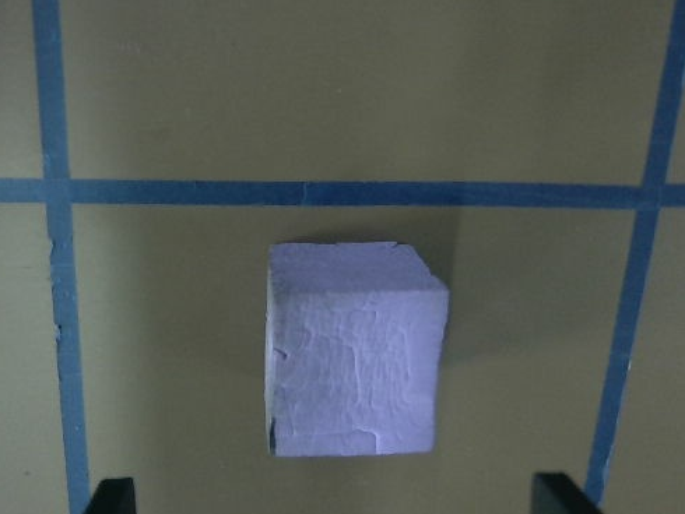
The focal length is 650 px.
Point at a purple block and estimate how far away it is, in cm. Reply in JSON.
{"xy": [355, 349], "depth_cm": 21.5}
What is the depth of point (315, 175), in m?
0.256
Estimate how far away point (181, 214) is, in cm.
25.9
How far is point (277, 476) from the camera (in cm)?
29.6
